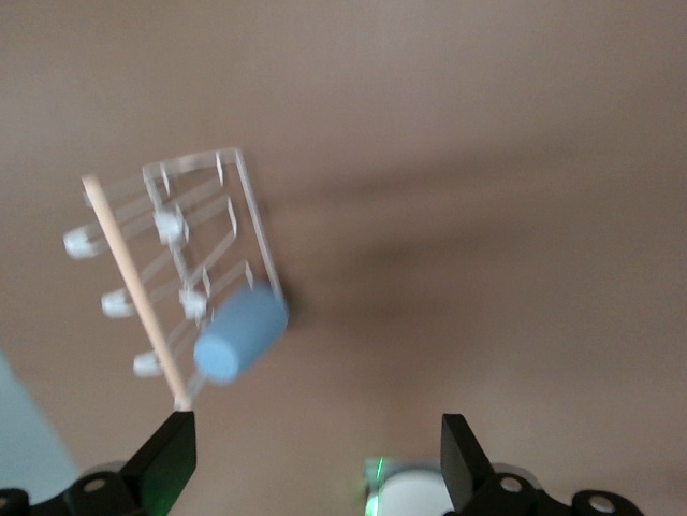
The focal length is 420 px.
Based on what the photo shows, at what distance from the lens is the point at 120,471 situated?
0.114 meters

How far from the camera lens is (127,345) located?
0.650 metres

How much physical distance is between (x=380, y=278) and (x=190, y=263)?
0.849 ft

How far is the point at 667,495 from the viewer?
595 millimetres

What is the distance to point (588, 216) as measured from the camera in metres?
0.455

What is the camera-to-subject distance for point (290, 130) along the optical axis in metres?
0.470

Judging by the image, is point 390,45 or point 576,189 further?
point 576,189

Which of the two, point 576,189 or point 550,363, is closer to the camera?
point 576,189

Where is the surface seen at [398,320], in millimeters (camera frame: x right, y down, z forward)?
(68, 77, 549)

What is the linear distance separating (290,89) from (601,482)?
688 mm

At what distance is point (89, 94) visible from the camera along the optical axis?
1.609ft

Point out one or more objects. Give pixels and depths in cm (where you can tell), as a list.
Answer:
- wooden dowel [129, 285]: 38.8 cm
- light-blue cup [240, 334]: 47.1 cm
- white wire rack [193, 237]

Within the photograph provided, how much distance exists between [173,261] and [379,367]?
32.0 centimetres

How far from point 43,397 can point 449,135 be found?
80.4cm

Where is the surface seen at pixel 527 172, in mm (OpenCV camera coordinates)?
(195, -97, 447)

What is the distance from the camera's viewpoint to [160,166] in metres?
0.513

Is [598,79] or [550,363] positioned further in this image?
[550,363]

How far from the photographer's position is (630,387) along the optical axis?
0.533 metres
